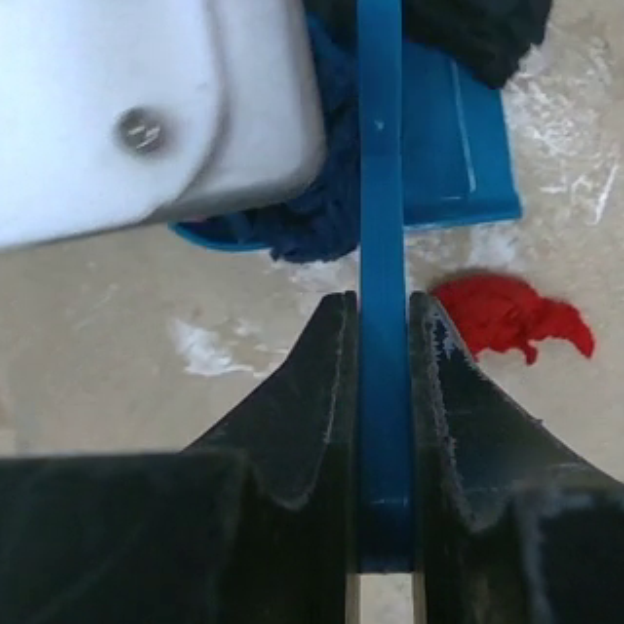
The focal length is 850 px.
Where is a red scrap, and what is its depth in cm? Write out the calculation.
Position in the image: (502, 314)
Edges: (508, 349), (518, 279)
Size in the image = √((518 - 508)² + (349 - 279)²) = 71 px
Real size ≈ 2.1 cm
Depth = focal length · real size / size in the image = 850 · 2.1 / 71 = 25.1 cm
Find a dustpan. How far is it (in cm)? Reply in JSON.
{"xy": [455, 141], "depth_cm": 25.7}
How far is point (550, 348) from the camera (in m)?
0.27
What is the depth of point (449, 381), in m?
0.10
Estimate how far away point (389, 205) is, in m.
0.12
